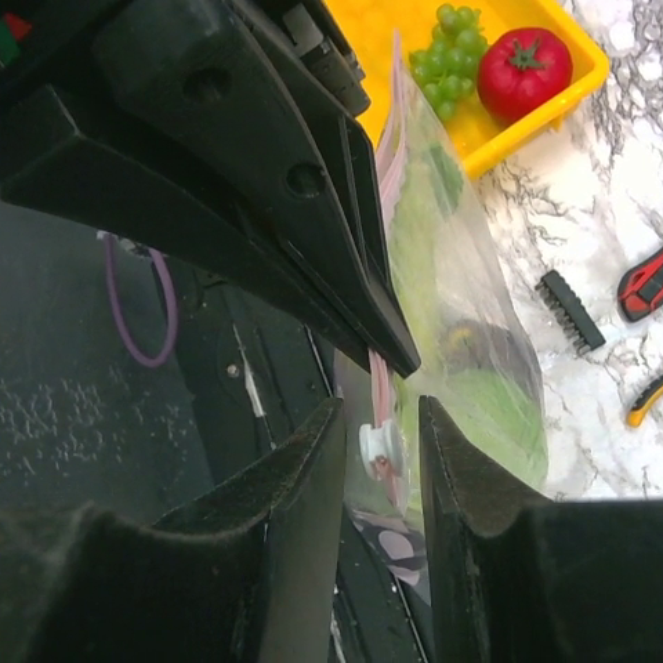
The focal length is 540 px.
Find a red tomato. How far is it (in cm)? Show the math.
Location: (526, 68)
Opposite edges: (500, 38), (543, 103)
Size in pixels = sqrt((543 - 500)^2 + (103 - 38)^2) = 78 px
Real size ≈ 6.7 cm
Depth = focal length * real size / size in pixels = 540 * 6.7 / 78 = 46.4 cm
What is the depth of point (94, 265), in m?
0.54
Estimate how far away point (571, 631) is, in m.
0.03
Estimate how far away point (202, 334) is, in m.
0.51
